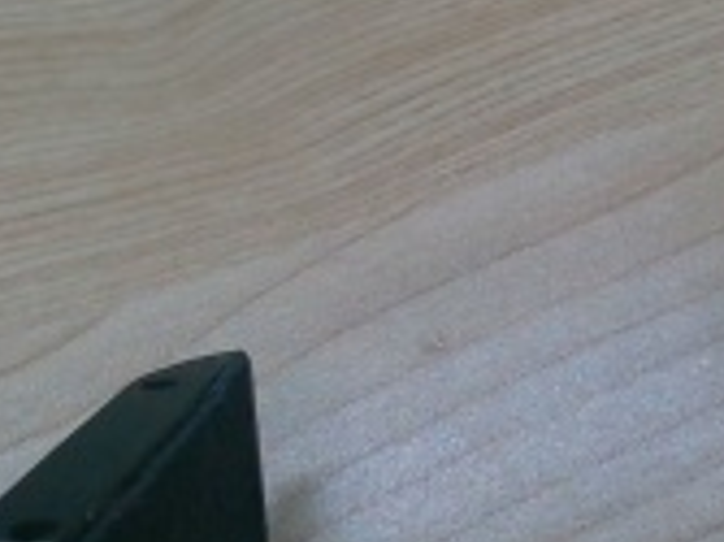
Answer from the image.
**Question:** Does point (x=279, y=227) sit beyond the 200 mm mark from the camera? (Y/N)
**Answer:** N.

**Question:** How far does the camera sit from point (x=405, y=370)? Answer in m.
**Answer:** It's 0.115 m away.

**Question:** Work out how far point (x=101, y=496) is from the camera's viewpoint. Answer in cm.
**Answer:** It's about 7.0 cm away.

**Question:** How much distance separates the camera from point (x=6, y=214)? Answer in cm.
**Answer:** The depth is 13.6 cm.

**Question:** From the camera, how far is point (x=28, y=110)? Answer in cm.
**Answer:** Estimated at 14.6 cm.

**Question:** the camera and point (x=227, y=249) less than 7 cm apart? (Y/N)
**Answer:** N.

